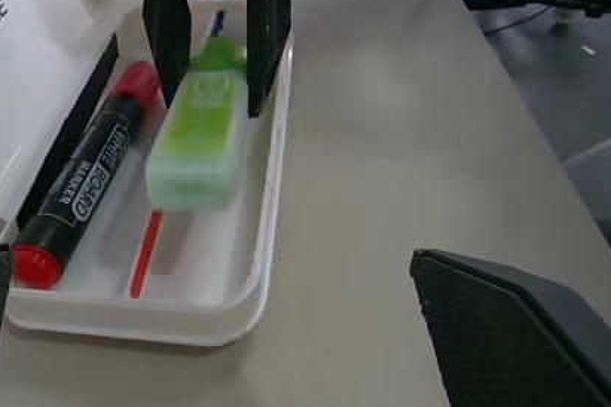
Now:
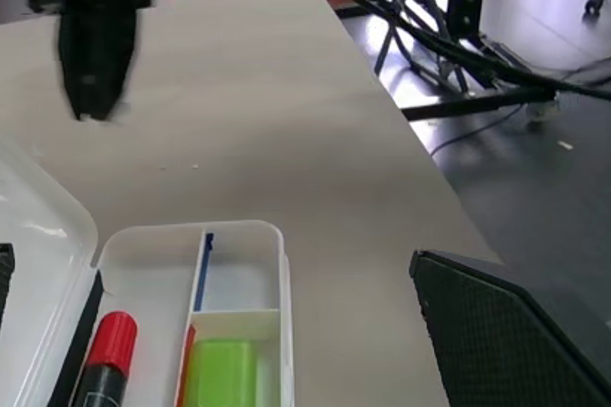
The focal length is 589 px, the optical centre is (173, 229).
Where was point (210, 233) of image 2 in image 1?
[222, 11]
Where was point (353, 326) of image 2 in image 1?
[340, 87]
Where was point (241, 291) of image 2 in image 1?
hidden
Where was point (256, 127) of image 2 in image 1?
out of view
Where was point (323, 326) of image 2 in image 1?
[314, 86]
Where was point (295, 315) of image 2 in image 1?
[289, 79]
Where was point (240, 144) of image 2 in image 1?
out of view
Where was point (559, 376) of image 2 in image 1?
on the gripper
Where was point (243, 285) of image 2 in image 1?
hidden
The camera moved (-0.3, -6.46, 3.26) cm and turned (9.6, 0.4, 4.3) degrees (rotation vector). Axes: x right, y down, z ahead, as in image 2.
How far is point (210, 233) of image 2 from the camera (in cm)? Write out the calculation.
Match in image 1: (222, 11)
Lens distortion: small
Without the rotation = (222, 11) rotated by (-9.6, -0.4, -4.3) degrees = (204, 115)
Disparity in y = 115 - 233 = -118 px
Pixels from centre = 115 - 229 = -114 px
Depth = (focal length · move down - pixels from centre · move ahead) / disparity = (589 · (-6.46) - (-114) · 3.26) / (-118) = (-3804.94 - (-371.64)) / (-118) = -3433.3 / (-118) = 29.1 cm
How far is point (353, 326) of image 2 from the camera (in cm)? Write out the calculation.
Match in image 1: (340, 87)
Lens distortion: small
Without the rotation = (340, 87) rotated by (-9.6, -0.4, -4.3) degrees = (324, 177)
Disparity in y = 177 - 326 = -149 px
Pixels from centre = 177 - 229 = -52 px
Depth = (focal length · move down - pixels from centre · move ahead) / disparity = (589 · (-6.46) - (-52) · 3.26) / (-149) = (-3804.94 - (-169.52)) / (-149) = -3635.42 / (-149) = 24.4 cm
